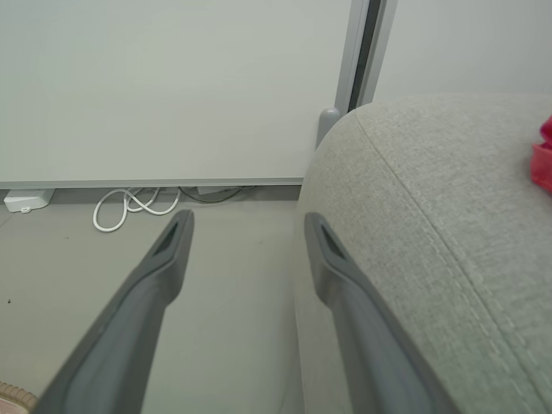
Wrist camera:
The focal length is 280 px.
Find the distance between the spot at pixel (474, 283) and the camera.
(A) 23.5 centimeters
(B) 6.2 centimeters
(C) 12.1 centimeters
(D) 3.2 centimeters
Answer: C
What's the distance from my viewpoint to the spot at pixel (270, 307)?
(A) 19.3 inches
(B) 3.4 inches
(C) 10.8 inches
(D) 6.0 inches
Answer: A
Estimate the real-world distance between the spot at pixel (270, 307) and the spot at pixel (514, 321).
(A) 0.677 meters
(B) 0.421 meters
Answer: B
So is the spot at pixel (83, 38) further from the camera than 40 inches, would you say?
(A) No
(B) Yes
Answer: A
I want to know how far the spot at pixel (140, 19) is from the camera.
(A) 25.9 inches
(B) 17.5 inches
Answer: B
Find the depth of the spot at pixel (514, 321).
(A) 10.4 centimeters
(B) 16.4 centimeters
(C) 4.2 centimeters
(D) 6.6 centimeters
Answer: A
